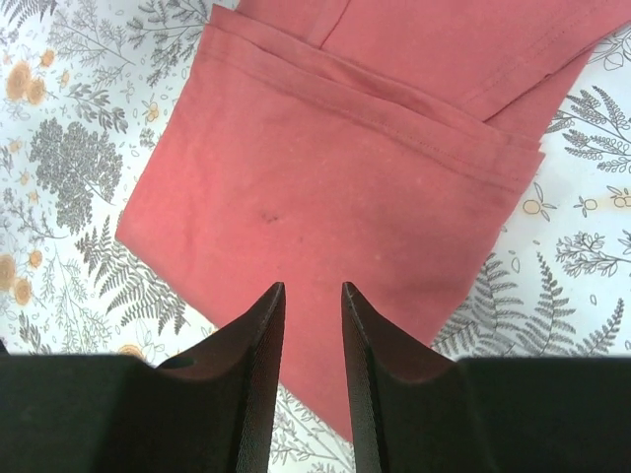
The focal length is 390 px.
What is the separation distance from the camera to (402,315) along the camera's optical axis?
22.8cm

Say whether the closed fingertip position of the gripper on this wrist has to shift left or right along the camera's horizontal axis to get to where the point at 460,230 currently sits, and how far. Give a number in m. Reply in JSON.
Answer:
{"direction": "right", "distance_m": 0.084}

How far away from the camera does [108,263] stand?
35.2cm

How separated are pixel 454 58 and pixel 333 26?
0.293 feet

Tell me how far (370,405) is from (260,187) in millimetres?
222

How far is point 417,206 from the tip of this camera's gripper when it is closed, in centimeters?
11.2

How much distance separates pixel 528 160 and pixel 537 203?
2.5 cm

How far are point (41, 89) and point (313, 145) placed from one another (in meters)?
0.35

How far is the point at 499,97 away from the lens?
22.1 cm

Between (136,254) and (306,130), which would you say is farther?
(136,254)

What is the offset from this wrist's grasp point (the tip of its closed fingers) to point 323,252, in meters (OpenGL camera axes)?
(0.007, 0.011, -0.103)

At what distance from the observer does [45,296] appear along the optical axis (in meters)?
0.39

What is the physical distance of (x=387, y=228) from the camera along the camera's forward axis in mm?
238

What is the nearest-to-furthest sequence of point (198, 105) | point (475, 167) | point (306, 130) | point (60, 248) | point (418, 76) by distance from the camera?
point (475, 167)
point (418, 76)
point (306, 130)
point (198, 105)
point (60, 248)

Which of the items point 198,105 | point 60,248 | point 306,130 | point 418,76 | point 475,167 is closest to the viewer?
point 475,167

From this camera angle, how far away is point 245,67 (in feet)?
0.97

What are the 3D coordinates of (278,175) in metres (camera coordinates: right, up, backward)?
(-0.026, 0.045, -0.271)

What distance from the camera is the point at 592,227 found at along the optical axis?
202 mm

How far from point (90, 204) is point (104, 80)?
4.87 inches

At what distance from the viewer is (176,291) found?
11.98 inches

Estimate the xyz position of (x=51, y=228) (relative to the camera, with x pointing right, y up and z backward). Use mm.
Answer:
(-271, 13, -393)

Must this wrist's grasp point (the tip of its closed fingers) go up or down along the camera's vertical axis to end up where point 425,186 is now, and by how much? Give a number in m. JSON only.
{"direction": "up", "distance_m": 0.052}

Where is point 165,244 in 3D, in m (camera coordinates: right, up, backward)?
(-0.120, -0.003, -0.308)

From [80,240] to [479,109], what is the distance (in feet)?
1.19

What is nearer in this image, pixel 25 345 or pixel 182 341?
pixel 182 341

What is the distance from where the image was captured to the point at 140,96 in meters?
0.35
